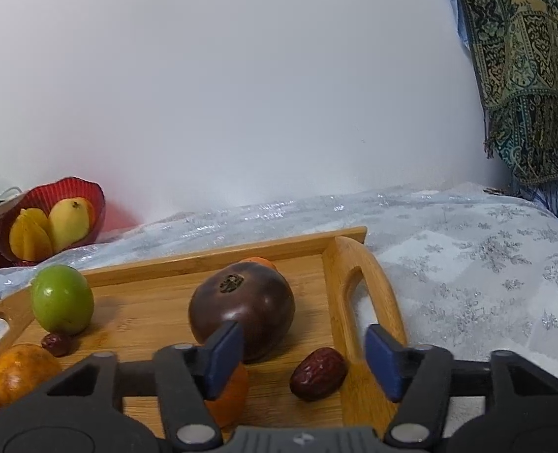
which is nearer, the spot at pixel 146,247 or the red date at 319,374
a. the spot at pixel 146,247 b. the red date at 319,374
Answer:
b
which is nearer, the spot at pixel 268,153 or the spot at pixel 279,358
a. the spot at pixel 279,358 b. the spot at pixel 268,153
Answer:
a
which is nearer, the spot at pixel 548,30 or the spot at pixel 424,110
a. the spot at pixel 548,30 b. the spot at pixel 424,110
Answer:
a
